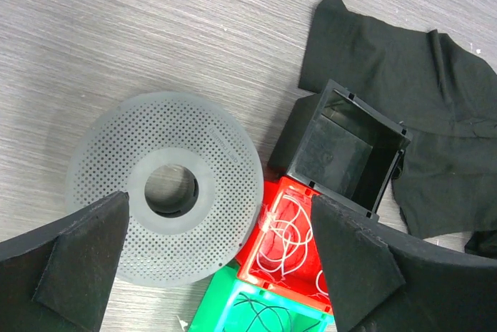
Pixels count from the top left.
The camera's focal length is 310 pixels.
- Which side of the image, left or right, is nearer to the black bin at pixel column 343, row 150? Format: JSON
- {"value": "right"}
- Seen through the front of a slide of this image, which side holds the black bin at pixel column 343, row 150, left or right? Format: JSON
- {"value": "right"}
